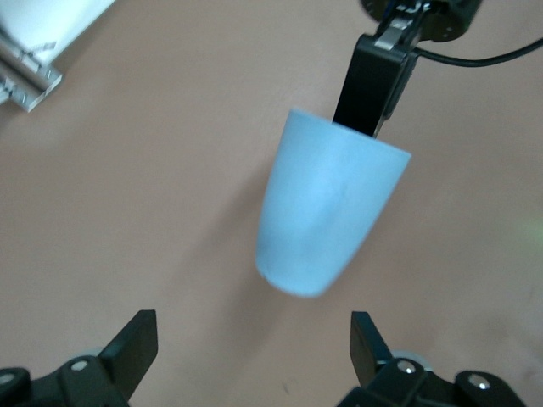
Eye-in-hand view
How far back from the lens is the point at column 512, row 335? Roughly is fine.
Answer:
about 61 cm
What's nearer the camera in this picture, the point at column 310, row 17 or the point at column 100, row 312?
Answer:
the point at column 100, row 312
How far off is the point at column 250, row 43 from whoever took this picture? Roughly is fine.
Answer:
about 61 cm
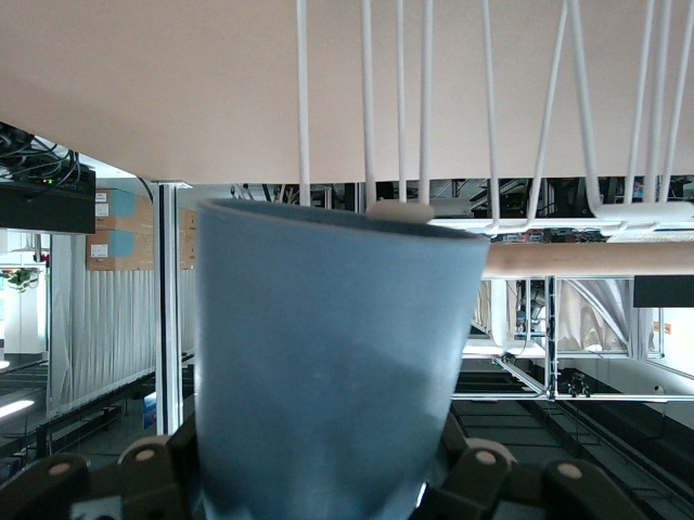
How far back from the lens is the point at column 268, row 250? Roughly is fine.
Answer:
about 9 cm
What's nearer the camera in this picture, the point at column 383, row 338 or the point at column 111, row 132?
Answer:
the point at column 383, row 338
How far off is the point at column 400, row 504 from whoever took this picture? Roughly is fine.
Answer:
about 11 cm
